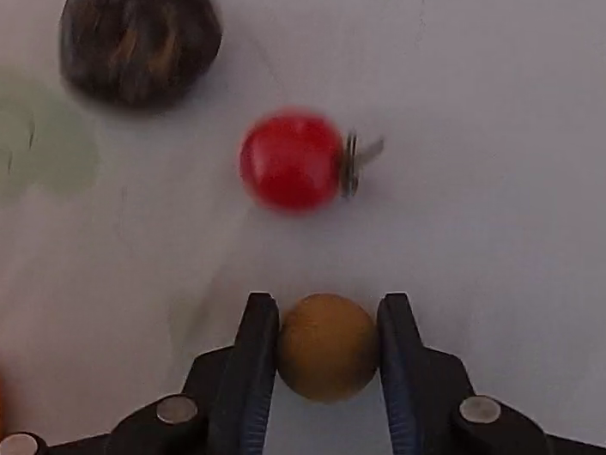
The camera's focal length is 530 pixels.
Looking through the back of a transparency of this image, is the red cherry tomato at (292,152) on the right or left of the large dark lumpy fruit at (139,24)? left
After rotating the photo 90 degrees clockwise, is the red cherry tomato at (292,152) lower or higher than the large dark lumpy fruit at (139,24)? lower
